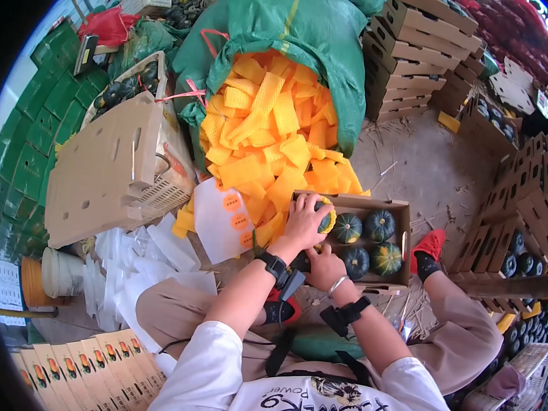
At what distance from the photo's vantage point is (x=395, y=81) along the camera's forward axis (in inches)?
22.15

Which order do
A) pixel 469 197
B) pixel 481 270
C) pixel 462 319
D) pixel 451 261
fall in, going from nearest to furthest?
1. pixel 462 319
2. pixel 481 270
3. pixel 451 261
4. pixel 469 197

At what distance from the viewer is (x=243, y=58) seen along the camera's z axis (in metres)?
0.580

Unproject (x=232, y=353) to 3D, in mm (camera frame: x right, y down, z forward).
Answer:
(-63, 198, 230)

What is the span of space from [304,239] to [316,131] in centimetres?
39.2

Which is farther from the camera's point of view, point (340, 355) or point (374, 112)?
point (374, 112)

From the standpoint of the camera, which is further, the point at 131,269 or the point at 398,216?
the point at 131,269

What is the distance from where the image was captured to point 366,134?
30.36 inches

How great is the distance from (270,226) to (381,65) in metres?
0.678

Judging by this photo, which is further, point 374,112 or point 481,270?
point 374,112

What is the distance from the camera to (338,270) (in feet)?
1.318

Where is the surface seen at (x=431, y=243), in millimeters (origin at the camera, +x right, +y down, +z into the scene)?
(507, 120, 534)

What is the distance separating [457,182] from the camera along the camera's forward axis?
658 mm

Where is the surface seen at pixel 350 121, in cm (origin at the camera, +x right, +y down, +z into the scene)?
(20.7, -23.8, 52.5)

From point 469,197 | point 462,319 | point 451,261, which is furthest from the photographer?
point 469,197

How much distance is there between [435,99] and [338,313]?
40.14 inches

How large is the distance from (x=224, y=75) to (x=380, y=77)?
21.26 inches

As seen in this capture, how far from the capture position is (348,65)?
464 millimetres

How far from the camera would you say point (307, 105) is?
1.976 ft

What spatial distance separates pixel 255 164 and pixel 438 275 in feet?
2.019

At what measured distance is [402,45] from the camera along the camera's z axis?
1.405ft

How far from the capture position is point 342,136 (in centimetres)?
55.5

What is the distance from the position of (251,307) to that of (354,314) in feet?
0.603
